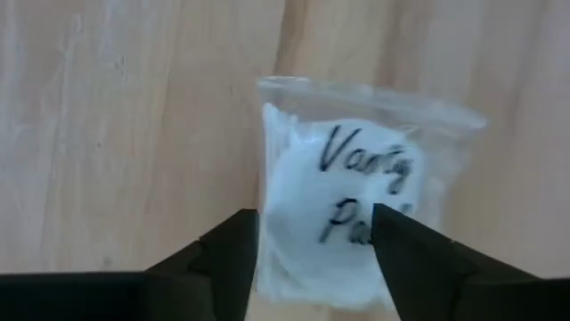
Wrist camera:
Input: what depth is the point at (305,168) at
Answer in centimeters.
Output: 13.0 centimetres.
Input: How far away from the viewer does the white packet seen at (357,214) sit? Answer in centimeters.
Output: 12.9 centimetres or so.
